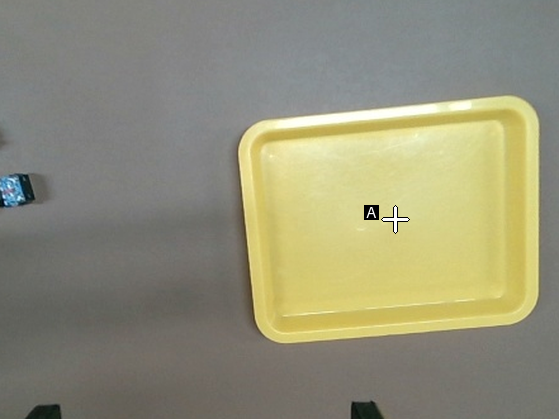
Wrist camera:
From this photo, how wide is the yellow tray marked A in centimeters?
Around 33.6 cm
